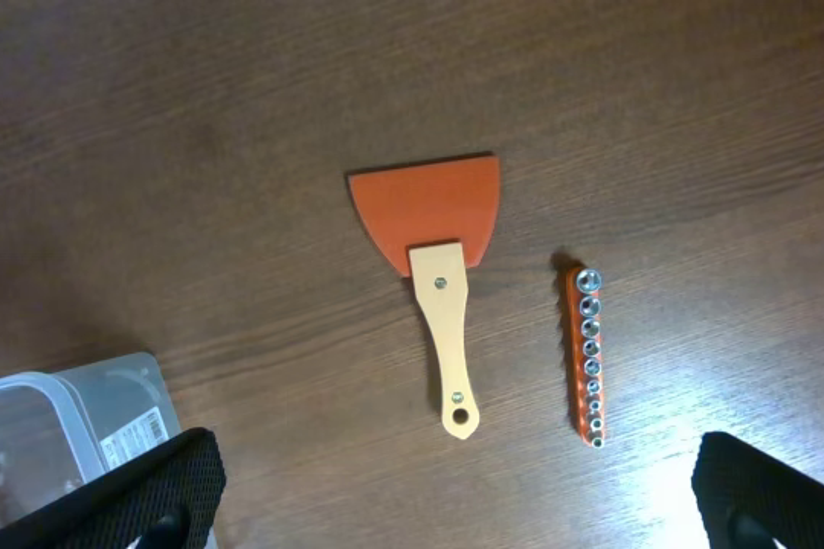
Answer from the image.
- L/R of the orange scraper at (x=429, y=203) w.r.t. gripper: left
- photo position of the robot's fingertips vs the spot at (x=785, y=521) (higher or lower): higher
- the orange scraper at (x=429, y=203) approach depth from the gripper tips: 24.0 centimetres
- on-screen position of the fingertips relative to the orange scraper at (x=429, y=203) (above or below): below
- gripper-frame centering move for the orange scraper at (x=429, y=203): left: 1.7 centimetres and down: 2.2 centimetres
